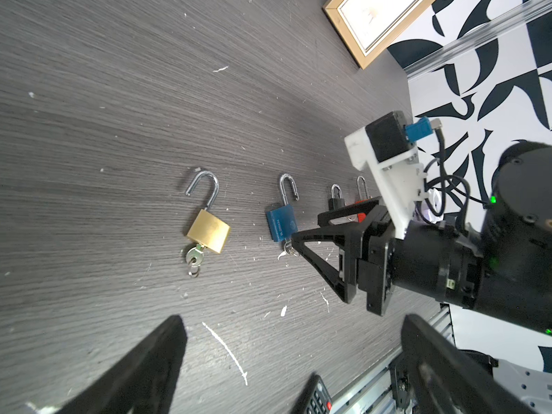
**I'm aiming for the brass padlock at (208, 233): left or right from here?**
left

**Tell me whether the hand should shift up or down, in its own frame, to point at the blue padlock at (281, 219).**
down

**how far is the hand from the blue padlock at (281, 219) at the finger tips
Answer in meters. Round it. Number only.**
0.18

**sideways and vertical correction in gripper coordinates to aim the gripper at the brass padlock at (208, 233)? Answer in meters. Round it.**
0.07 left, 0.04 down

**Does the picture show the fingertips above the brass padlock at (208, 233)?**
no

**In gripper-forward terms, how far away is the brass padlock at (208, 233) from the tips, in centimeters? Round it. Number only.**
12

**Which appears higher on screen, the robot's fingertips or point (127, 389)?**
the robot's fingertips

